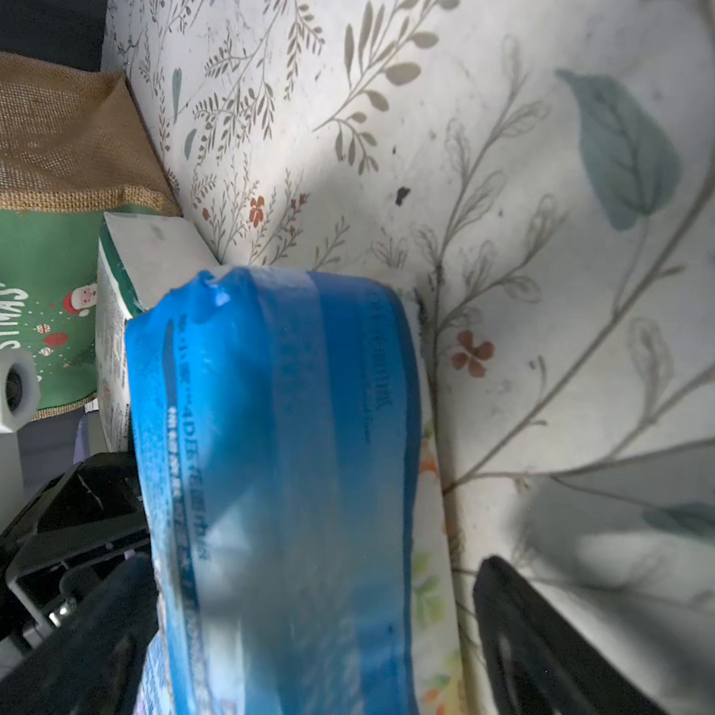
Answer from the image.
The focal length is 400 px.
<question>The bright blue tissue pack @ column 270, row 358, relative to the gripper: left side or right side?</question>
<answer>Left.</answer>
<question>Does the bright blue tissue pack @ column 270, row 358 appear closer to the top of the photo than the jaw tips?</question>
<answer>Yes.</answer>
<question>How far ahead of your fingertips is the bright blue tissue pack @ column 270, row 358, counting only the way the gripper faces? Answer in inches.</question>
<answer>Approximately 0.3 inches.</answer>
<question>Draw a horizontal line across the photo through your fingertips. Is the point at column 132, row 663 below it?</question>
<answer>Yes.</answer>
